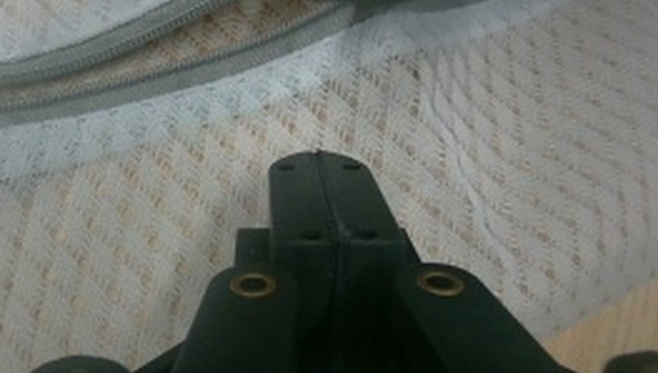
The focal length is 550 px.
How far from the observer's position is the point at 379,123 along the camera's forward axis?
0.399ft

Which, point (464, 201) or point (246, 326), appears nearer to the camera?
point (246, 326)

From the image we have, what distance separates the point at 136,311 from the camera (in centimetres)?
10.0

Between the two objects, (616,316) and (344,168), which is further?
(616,316)

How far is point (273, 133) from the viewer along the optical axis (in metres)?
0.117

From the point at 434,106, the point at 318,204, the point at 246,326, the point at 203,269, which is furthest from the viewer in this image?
the point at 434,106

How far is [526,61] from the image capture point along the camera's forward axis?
137 millimetres

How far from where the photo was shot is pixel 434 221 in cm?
11.9

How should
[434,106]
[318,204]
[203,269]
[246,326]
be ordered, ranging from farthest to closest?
[434,106]
[203,269]
[318,204]
[246,326]

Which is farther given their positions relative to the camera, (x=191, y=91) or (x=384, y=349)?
(x=191, y=91)

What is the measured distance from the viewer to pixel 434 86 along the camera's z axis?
12.8 centimetres

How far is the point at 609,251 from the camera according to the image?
12.8 cm

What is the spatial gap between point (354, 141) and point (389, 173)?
0.010 meters

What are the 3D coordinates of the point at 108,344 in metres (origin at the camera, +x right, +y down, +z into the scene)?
(-0.041, 0.029, 0.097)

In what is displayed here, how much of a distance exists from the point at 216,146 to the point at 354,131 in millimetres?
30

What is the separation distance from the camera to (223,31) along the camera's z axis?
0.118 m

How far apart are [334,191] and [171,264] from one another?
1.50 inches

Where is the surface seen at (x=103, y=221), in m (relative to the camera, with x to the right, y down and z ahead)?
(-0.044, 0.007, 0.103)

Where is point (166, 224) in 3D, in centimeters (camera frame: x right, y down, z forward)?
(-3.3, 0.7, 10.6)

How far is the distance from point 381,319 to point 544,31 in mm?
98

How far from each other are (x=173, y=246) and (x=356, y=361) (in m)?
0.047

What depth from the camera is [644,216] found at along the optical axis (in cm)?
13.3

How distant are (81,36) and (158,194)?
0.120 ft
